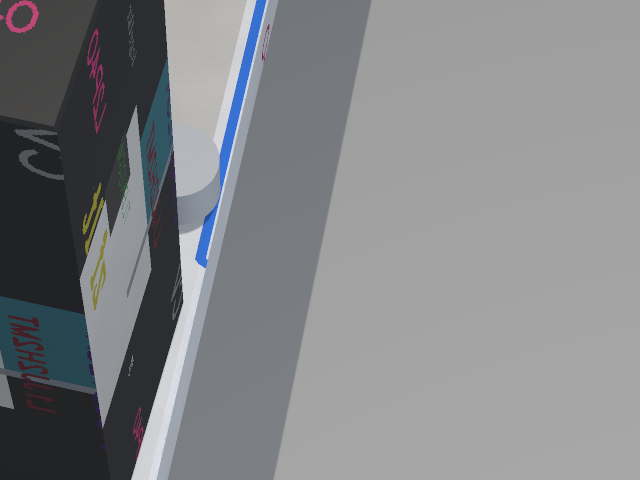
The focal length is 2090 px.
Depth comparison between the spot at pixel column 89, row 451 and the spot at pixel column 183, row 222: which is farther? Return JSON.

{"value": "spot at pixel column 183, row 222"}

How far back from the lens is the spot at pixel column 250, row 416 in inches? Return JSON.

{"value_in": 57.1}

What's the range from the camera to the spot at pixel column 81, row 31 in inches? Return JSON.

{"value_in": 16.7}

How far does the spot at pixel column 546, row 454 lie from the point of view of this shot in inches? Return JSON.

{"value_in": 56.8}

